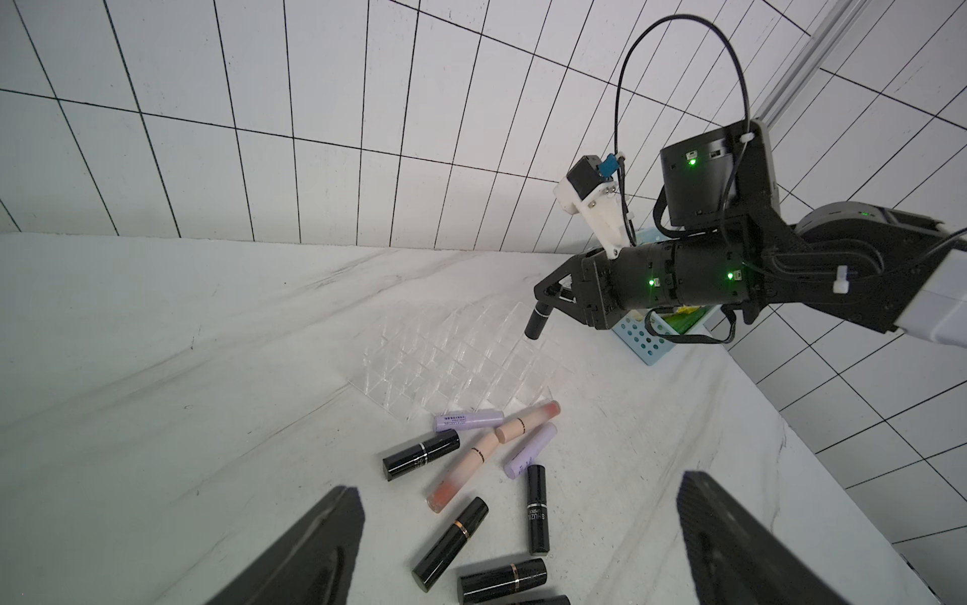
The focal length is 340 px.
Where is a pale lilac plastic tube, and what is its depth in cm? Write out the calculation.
Location: (525, 457)
Edge pixels: (507, 476), (554, 425)
Size in pixels = √((554 − 507)² + (476 − 425)²) = 69 px
Actual size ≈ 8.3 cm
Depth = focal length × actual size / size in pixels = 340 × 8.3 / 69 = 40.9 cm
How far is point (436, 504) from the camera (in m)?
0.316
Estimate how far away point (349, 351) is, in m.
0.397
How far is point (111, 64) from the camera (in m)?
0.316
